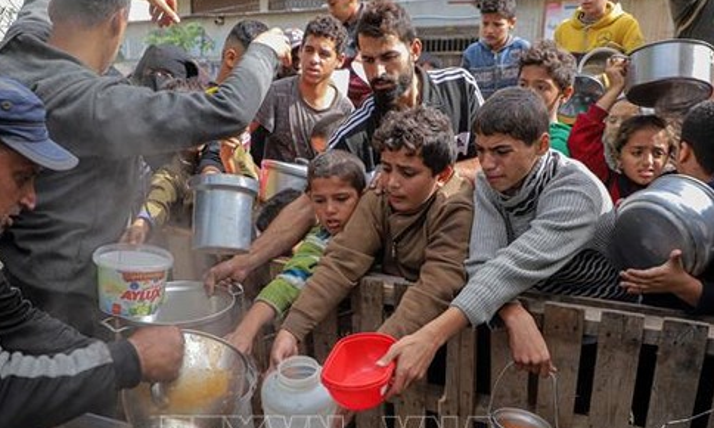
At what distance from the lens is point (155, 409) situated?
2130 millimetres

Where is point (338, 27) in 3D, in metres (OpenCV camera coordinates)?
(-0.13, -1.29, 4.23)

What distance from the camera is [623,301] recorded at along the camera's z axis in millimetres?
2670

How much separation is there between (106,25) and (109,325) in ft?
4.05

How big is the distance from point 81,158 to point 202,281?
85cm

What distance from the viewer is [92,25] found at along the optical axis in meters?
2.46

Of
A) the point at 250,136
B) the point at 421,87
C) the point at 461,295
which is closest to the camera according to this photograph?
the point at 461,295

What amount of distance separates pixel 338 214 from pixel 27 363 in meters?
1.66

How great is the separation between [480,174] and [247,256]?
117 centimetres

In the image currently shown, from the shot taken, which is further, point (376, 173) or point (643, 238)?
point (376, 173)

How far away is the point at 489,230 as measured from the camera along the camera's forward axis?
8.13 ft

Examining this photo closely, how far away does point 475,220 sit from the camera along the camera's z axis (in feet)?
8.31

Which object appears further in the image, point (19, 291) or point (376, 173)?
point (376, 173)

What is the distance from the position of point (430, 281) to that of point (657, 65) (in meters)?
1.77

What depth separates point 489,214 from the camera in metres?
2.53

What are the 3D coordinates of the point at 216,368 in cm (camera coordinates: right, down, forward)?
(-50, 55, 216)

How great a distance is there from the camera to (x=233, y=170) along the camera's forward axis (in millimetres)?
3667

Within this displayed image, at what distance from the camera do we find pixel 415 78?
3670 mm

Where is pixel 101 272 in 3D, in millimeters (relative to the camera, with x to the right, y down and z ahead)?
(-999, 227, 2345)

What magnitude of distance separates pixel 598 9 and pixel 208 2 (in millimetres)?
29063

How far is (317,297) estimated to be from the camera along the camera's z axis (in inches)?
101

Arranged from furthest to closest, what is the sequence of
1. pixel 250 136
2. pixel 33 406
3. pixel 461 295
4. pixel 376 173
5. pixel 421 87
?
pixel 250 136, pixel 421 87, pixel 376 173, pixel 461 295, pixel 33 406
